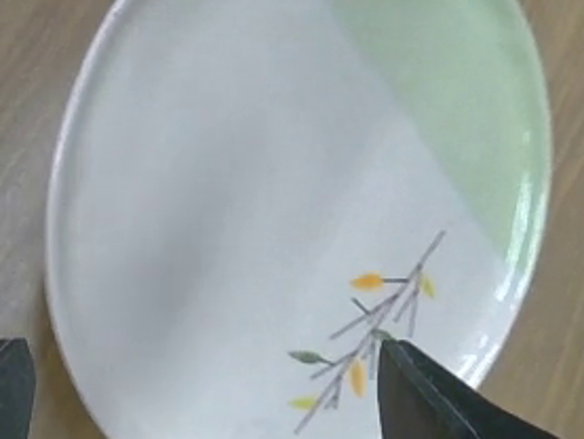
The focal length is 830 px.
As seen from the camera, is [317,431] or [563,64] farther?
[563,64]

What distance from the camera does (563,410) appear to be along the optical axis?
13.99 inches

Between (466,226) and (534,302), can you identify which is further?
(534,302)

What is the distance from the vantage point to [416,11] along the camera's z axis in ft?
0.926

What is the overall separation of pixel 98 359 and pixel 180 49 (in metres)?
0.091

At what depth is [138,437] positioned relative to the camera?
24.5cm

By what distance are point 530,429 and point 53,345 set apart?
0.750 ft

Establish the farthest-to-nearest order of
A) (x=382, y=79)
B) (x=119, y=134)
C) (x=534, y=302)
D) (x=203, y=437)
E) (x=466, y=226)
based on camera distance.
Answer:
(x=534, y=302) > (x=466, y=226) > (x=382, y=79) > (x=203, y=437) > (x=119, y=134)

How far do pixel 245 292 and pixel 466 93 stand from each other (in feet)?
0.364

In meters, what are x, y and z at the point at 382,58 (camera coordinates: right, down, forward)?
(0.030, -0.053, 0.279)

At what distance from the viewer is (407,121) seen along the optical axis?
289mm

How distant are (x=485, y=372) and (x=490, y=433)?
0.231 m

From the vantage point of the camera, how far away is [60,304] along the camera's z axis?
0.731ft

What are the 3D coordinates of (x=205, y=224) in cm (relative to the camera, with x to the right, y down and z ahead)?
(-2.6, 0.2, 24.7)

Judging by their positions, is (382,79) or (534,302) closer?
(382,79)

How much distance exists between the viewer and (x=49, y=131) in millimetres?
317

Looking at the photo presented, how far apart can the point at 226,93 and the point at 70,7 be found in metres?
0.124

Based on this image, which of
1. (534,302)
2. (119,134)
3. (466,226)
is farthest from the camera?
(534,302)

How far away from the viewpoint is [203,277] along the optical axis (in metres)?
0.249

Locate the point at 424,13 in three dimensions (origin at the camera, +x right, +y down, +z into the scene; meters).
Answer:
(0.044, -0.069, 0.284)

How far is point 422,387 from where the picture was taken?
11.8 cm

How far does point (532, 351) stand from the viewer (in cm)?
35.8

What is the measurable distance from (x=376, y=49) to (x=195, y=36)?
69 millimetres
